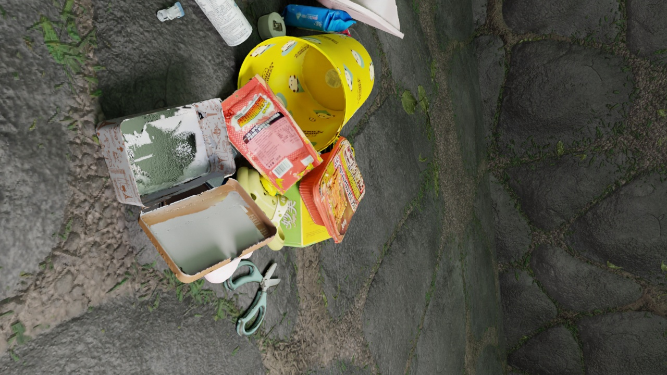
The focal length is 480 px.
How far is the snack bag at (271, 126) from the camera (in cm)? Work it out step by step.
Edge pixels: (233, 93), (300, 179)
Physical span ≈ 20.5 cm
Span in the image = √((300 − 233)² + (179 − 93)²) = 109 px
Distance = focal length × physical span / span in the image = 480 × 20.5 / 109 = 90.3 cm
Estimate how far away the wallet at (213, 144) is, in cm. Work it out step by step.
Edge pixels: (207, 105), (190, 188)
Physical span ≈ 15.0 cm
Span in the image = √((207 − 190)² + (188 − 105)²) = 85 px
Distance = focal length × physical span / span in the image = 480 × 15.0 / 85 = 84.7 cm
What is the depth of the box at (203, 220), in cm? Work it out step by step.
Edge pixels: (146, 112), (215, 272)
Physical span ≈ 26.5 cm
Span in the image = √((215 − 146)² + (272 − 112)²) = 174 px
Distance = focal length × physical span / span in the image = 480 × 26.5 / 174 = 73.1 cm
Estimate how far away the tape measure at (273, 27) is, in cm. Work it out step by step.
Edge pixels: (257, 28), (284, 23)
Physical span ≈ 6.0 cm
Span in the image = √((284 − 257)² + (28 − 23)²) = 27 px
Distance = focal length × physical span / span in the image = 480 × 6.0 / 27 = 106.7 cm
